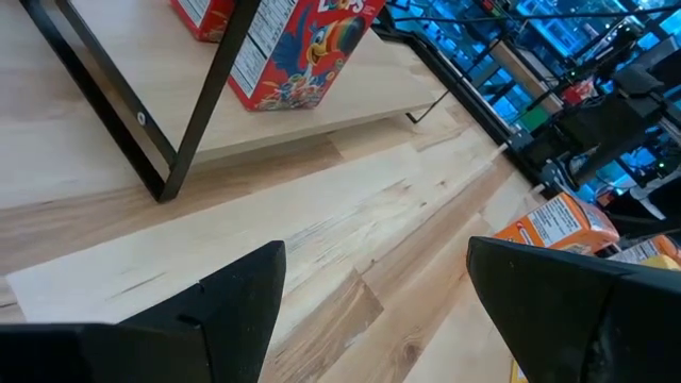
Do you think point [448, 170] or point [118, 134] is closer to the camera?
Point [118, 134].
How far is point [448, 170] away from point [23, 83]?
442mm.
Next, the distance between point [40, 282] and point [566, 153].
753mm.
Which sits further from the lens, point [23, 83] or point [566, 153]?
Point [566, 153].
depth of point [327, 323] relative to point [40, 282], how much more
79mm.
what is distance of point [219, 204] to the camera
239mm.
